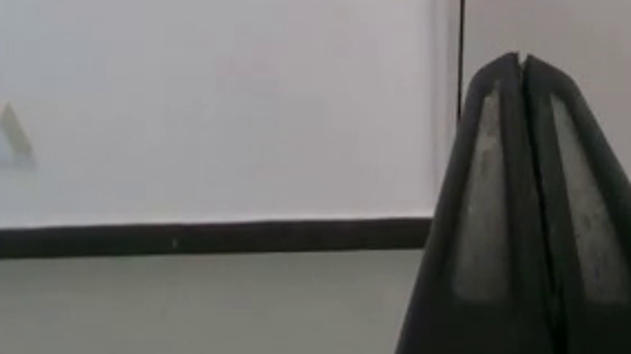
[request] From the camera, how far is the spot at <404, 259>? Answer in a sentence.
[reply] Measured from the camera, the spot at <404, 259> is 49.9 in away.
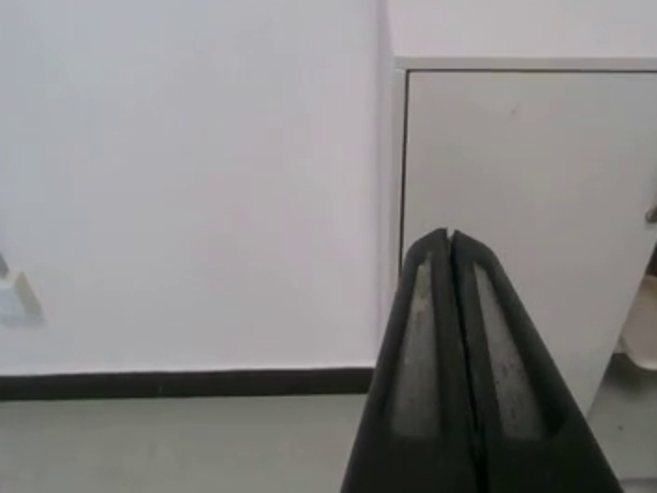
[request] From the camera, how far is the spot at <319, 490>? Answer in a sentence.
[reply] Measured from the camera, the spot at <319, 490> is 44.1 in away.
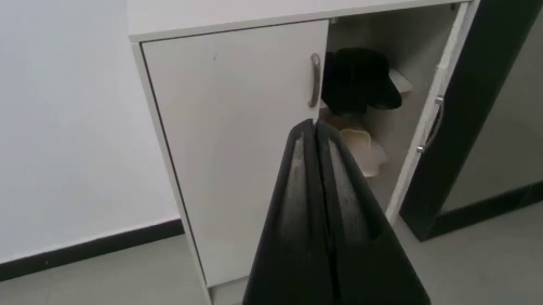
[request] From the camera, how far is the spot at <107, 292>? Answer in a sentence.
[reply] Measured from the camera, the spot at <107, 292> is 43.0 in away.
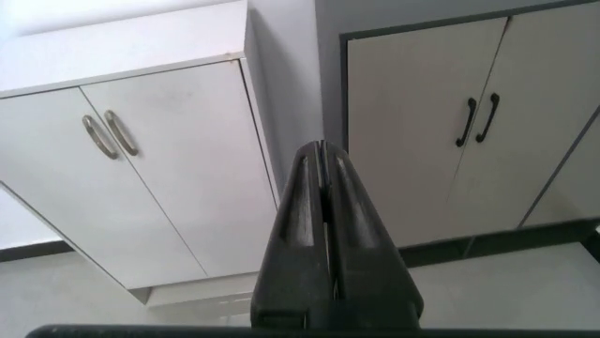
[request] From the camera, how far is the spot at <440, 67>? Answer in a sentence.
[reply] Measured from the camera, the spot at <440, 67> is 24.5 in away.
